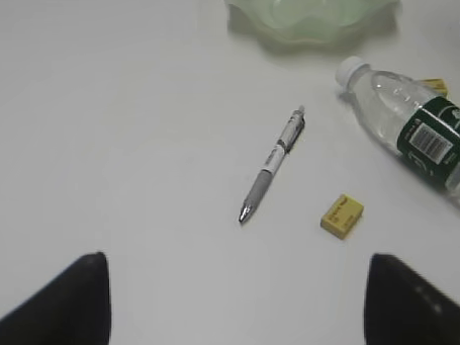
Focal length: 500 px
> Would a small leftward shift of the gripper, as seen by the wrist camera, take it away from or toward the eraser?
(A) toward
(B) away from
B
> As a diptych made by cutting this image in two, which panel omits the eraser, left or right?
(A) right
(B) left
B
